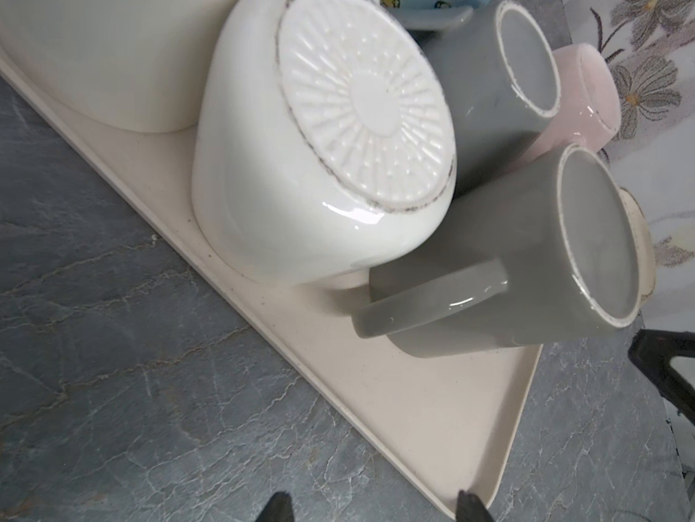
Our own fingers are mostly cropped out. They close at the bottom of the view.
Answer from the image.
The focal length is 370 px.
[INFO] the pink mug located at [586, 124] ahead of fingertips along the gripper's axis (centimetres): 16.0
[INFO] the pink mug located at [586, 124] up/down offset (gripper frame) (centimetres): 7.5 up
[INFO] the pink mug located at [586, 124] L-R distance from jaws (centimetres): 11.7 right
